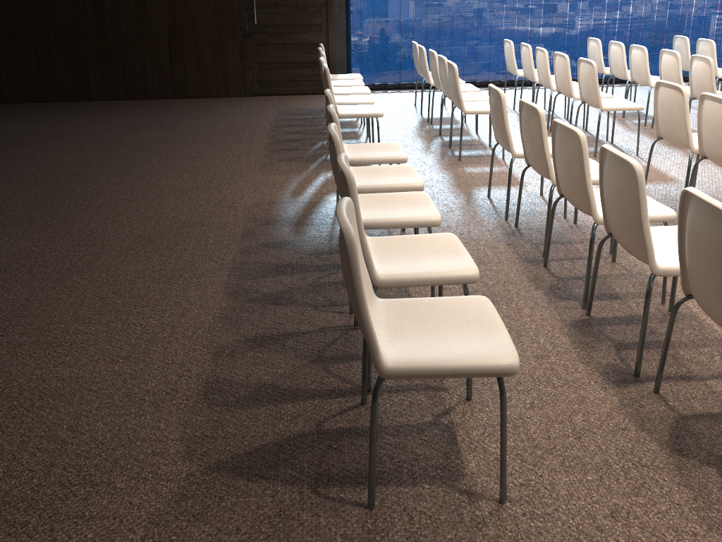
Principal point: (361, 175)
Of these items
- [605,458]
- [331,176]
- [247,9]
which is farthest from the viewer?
[247,9]

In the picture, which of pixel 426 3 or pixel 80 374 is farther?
pixel 426 3

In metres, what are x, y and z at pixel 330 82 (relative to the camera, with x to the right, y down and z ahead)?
(-0.28, -0.83, 5.55)

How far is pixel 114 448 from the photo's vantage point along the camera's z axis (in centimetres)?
219

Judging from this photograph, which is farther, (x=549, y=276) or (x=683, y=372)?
(x=549, y=276)

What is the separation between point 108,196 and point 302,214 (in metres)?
1.66

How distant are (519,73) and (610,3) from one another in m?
2.85

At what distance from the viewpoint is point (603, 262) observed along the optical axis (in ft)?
11.8

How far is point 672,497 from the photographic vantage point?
1.94 metres

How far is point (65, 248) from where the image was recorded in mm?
3939

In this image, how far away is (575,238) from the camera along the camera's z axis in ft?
13.0

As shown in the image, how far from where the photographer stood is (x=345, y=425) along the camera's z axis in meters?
2.29

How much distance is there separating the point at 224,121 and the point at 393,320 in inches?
239

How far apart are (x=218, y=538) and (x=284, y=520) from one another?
196mm

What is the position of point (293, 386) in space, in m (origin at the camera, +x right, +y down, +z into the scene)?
(-0.27, 0.86, 2.52)

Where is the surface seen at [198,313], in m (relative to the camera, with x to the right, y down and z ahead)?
(-0.82, 0.69, 3.10)

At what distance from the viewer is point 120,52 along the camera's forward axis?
9.24m

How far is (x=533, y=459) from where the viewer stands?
2.10 metres

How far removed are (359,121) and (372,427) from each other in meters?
5.98

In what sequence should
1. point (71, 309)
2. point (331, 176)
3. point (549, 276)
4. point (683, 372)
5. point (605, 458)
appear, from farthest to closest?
point (331, 176) → point (549, 276) → point (71, 309) → point (683, 372) → point (605, 458)

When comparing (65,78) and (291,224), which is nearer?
(291,224)

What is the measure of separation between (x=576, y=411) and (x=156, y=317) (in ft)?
6.50

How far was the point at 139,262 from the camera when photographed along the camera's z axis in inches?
146
